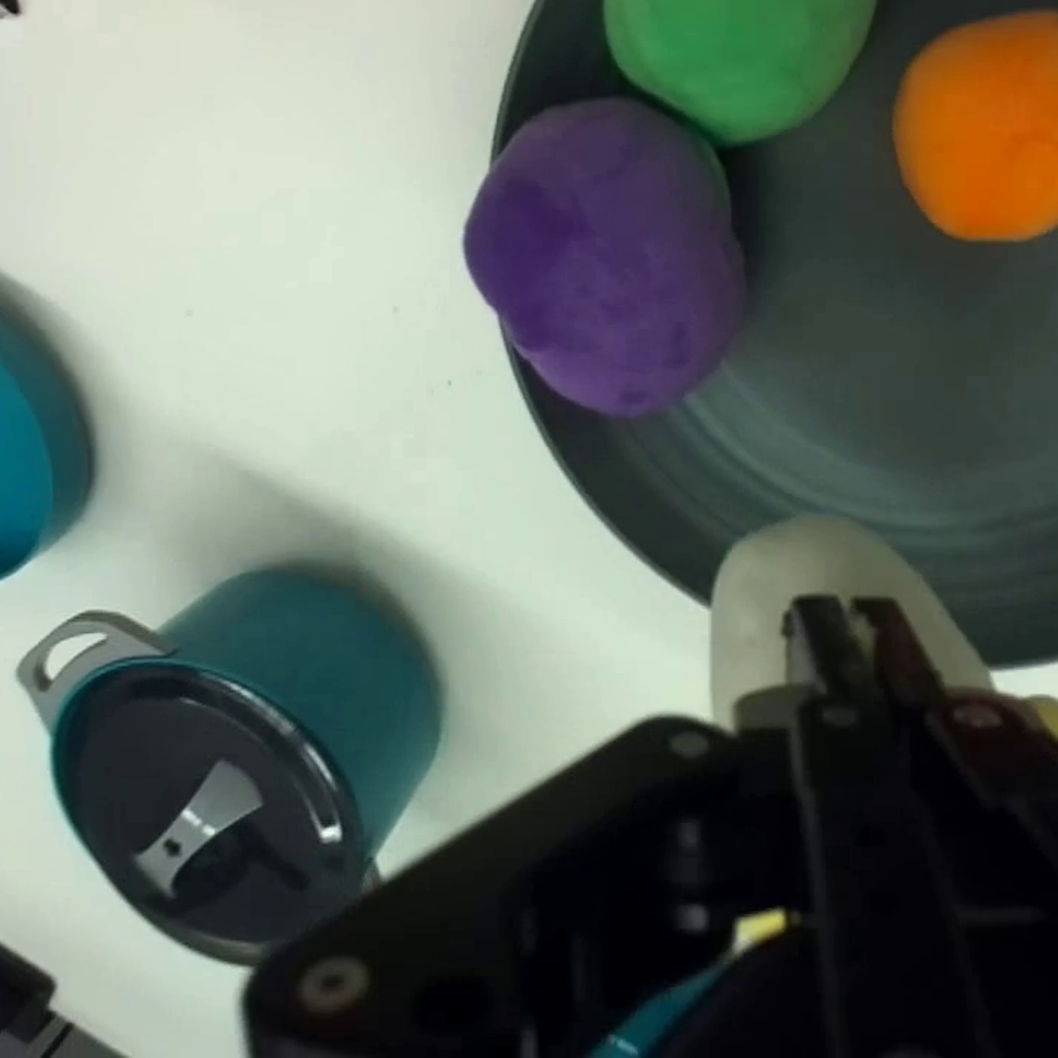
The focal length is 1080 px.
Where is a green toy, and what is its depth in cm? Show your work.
Pixel: (745, 60)
Endpoints: (623, 72), (847, 72)
Size in the image = 847 − 623 = 224 px
Physical size ≈ 5.3 cm
Distance = focal length × physical size / size in the image = 1080 × 5.3 / 224 = 25.6 cm
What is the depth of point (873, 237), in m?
0.307
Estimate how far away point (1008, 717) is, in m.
0.128
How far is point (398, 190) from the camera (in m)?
0.332
